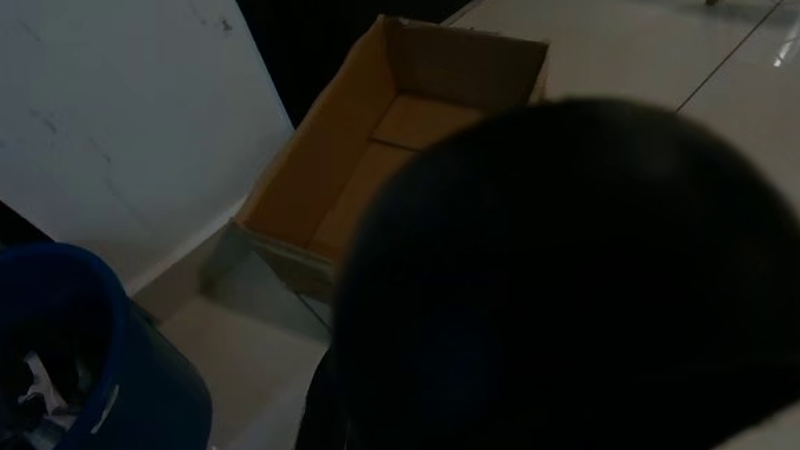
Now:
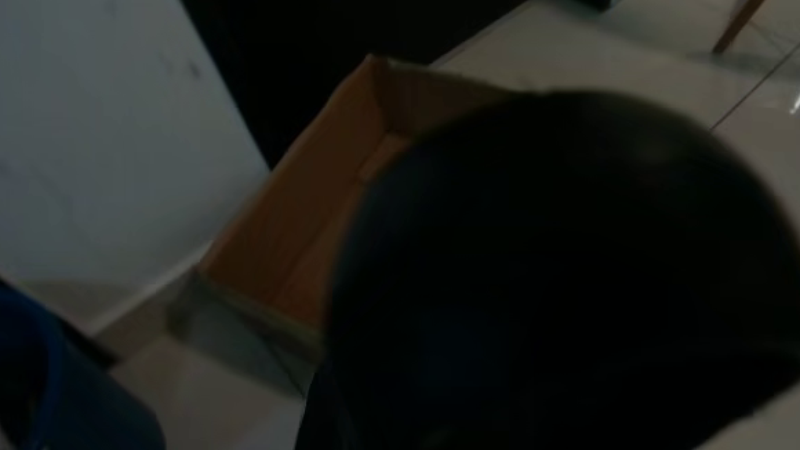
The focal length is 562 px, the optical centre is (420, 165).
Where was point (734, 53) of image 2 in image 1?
[726, 3]
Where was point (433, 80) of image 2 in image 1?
[444, 37]
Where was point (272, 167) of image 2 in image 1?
[295, 126]
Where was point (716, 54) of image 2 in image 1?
[709, 5]
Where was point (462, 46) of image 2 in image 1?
[464, 8]
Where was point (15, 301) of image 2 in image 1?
[72, 256]
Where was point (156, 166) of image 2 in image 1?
[189, 127]
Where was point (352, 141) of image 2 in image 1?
[367, 102]
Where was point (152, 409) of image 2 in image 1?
[194, 363]
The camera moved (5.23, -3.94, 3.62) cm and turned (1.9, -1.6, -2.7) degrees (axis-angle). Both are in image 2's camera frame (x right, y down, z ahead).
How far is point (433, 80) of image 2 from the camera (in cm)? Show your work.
In image 1: (444, 37)
Lens distortion: small
Corrected for the turn = (444, 37) rotated by (-1.9, 1.6, 2.7) degrees = (465, 58)
Parallax in x = 465 - 433 = 32 px
Pixels from centre = 465 - 420 = 45 px
Depth = (focal length × move right - pixels from centre × move ahead) / parallax = (562 × 5.23 - 45 × 3.62) / 32 = (2939.26 - 162.9) / 32 = 2776.36 / 32 = 86.8 cm
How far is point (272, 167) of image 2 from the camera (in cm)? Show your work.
In image 1: (295, 126)
Lens distortion: small
Corrected for the turn = (295, 126) rotated by (-1.9, 1.6, 2.7) degrees = (313, 139)
Parallax in x = 313 - 272 = 41 px
Pixels from centre = 313 - 420 = -107 px
Depth = (focal length × move right - pixels from centre × move ahead) / parallax = (562 × 5.23 - (-107) × 3.62) / 41 = (2939.26 - (-387.34)) / 41 = 3326.6 / 41 = 81.1 cm
